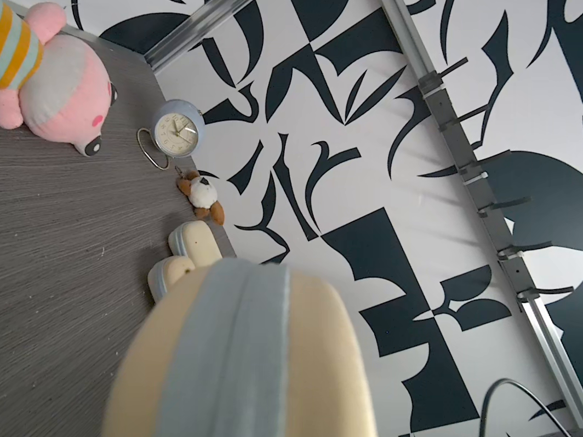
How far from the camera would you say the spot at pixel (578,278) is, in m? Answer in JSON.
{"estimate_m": 0.680}
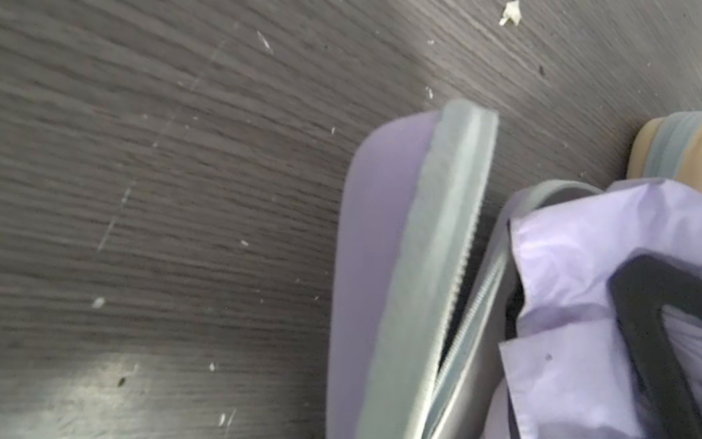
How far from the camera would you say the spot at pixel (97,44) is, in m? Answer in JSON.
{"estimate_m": 0.088}
